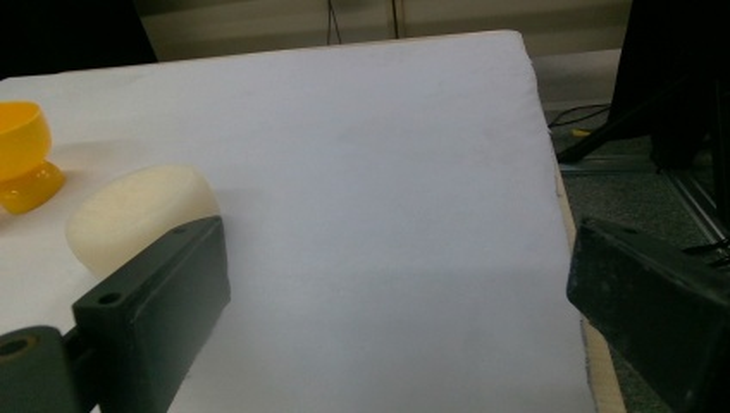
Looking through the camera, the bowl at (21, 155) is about 243 mm away.
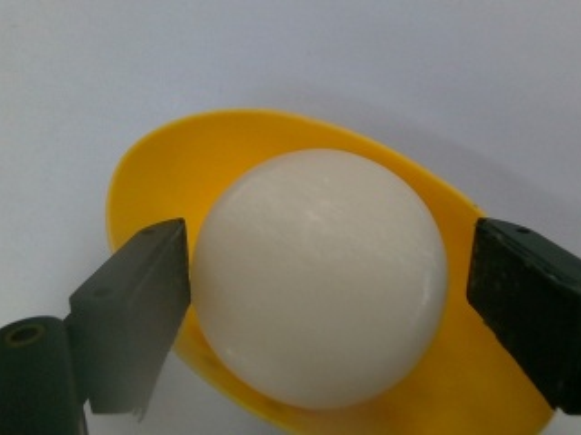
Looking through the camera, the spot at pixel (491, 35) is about 166 mm away.
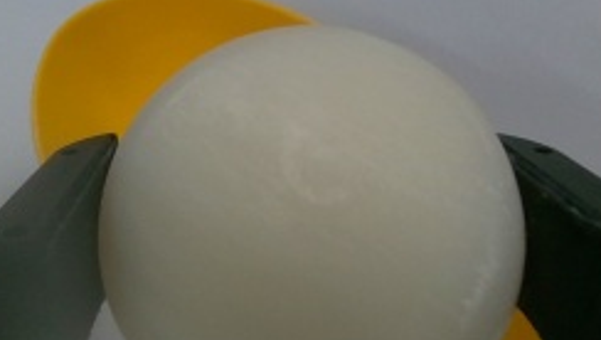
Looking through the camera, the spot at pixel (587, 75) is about 177 mm away.
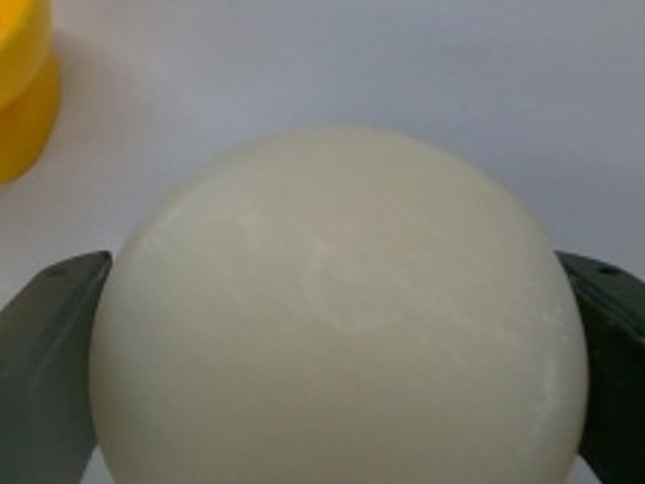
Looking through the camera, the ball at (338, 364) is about 65 mm away.
